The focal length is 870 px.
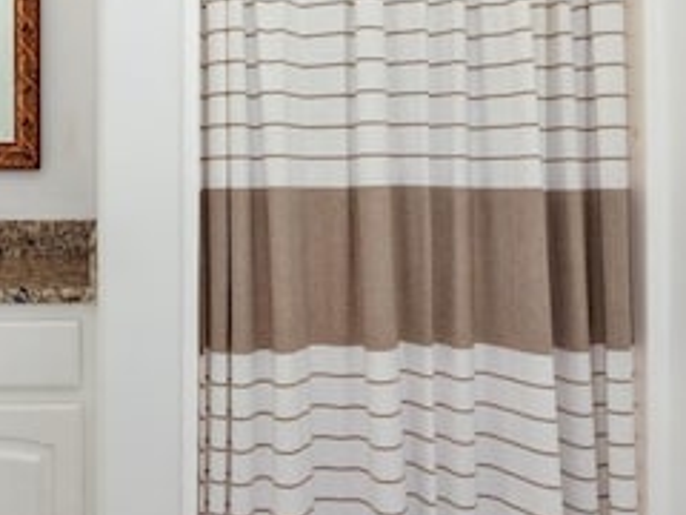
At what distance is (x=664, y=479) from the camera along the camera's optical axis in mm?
1824

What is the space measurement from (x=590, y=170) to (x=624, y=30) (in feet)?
0.89

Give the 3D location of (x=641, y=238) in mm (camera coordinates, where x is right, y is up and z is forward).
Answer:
(526, 46, 1796)

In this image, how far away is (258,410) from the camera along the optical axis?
65.0 inches

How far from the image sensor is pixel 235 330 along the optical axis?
5.27 feet

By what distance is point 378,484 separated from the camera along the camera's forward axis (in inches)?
66.1

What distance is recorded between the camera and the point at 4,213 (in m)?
2.47

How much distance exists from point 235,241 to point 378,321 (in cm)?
29

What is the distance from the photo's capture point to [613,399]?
181 centimetres

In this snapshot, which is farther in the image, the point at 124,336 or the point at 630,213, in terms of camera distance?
the point at 630,213

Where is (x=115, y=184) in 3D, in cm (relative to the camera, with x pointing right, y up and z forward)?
(-39, 12, 146)

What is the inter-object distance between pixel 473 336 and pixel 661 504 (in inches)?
18.0

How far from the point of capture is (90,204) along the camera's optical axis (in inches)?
99.8

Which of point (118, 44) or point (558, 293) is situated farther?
point (558, 293)

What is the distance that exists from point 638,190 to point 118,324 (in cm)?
100

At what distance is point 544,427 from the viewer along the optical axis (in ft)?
5.65

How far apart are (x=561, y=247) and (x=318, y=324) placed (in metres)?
0.47

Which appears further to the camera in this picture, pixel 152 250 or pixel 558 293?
pixel 558 293

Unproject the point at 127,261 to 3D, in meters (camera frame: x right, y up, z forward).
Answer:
(-0.38, -0.01, 1.48)

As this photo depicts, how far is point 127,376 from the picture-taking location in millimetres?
1501

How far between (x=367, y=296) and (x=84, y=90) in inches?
50.8
